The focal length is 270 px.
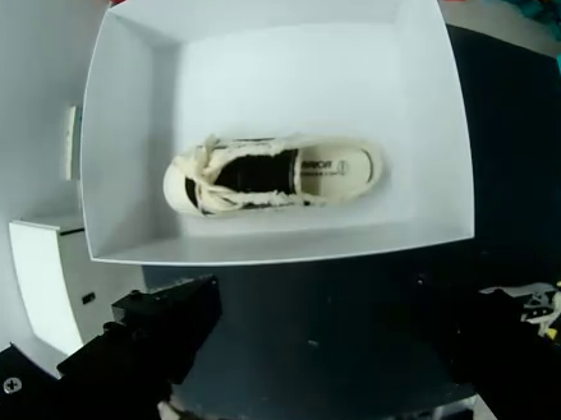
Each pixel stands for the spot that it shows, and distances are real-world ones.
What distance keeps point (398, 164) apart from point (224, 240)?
0.240 metres

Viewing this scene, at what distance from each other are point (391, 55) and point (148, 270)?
480 millimetres

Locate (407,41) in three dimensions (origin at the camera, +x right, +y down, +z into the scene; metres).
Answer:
(0.156, -0.214, 0.267)

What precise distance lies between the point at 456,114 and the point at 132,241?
1.297 feet

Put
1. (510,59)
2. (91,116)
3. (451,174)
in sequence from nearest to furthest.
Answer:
1. (451,174)
2. (91,116)
3. (510,59)

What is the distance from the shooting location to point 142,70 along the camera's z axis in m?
0.324

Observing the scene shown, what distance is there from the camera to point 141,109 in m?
0.335

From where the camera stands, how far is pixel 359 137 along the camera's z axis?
0.325 meters

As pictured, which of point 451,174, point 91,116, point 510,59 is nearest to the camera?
point 451,174

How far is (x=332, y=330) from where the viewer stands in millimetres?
354

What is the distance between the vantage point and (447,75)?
19.0 cm

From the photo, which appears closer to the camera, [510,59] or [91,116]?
[91,116]

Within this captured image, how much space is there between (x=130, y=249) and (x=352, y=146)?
0.960 feet

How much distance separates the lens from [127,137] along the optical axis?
12.22 inches

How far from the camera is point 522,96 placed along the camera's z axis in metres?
0.283

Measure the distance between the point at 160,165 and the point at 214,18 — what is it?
8.63 inches

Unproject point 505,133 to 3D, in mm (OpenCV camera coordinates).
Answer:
(343, -113, 296)

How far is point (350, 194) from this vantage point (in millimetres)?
291

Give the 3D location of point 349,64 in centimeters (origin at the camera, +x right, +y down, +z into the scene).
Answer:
(8.9, -19.5, 31.6)

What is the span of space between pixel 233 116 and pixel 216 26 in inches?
5.49

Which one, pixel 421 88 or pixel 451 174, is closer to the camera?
pixel 451 174

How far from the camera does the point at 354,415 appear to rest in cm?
36.7

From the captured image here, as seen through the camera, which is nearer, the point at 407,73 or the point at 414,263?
the point at 407,73
